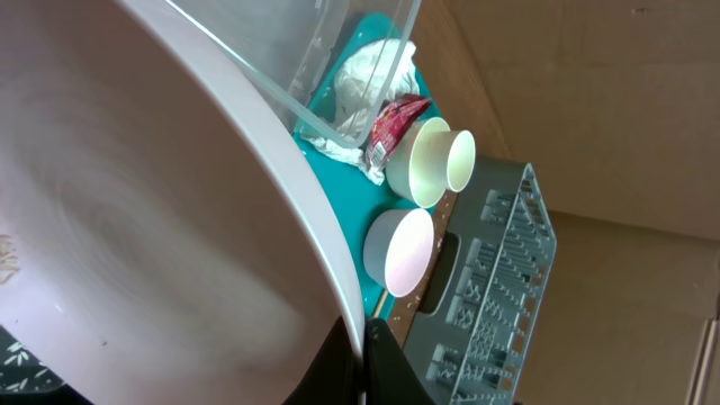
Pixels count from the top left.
Prompt: Please report the distance between the lens and the spot at x=683, y=97. [inches] A rough figure will do.
Response: 21

Prompt: What distance separates the spot at x=411, y=232 from the camera in inches? A rough figure will do.
Response: 20

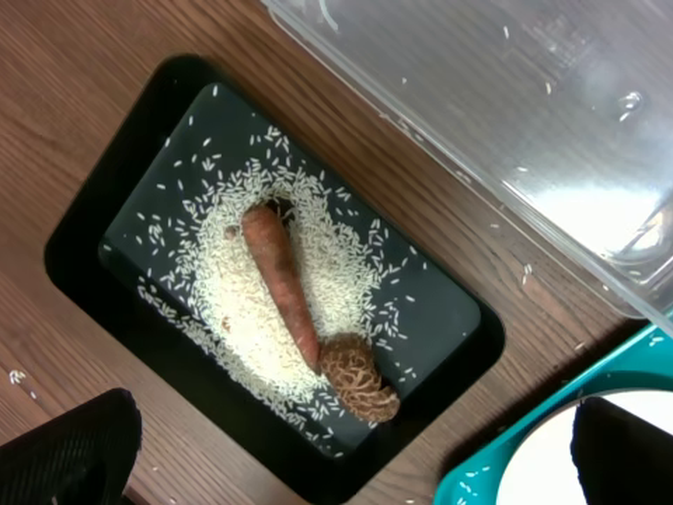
Prompt: Please report the distance between the lens and the spot at x=133, y=198. [inches] A rough figure will do.
Response: 13

Prompt: What distance separates the spot at x=356, y=75 from the camera in inches? A rough figure will do.
Response: 11

